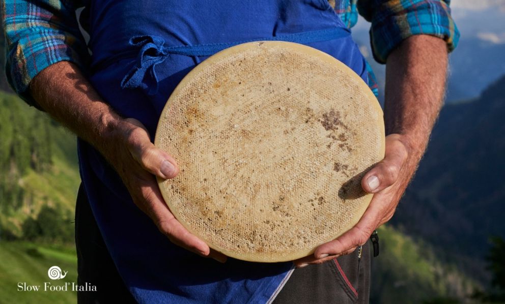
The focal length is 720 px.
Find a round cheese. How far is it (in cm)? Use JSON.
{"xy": [271, 151], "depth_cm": 104.2}
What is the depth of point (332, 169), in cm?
104.1
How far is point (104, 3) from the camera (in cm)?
116.7
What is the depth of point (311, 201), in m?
1.041
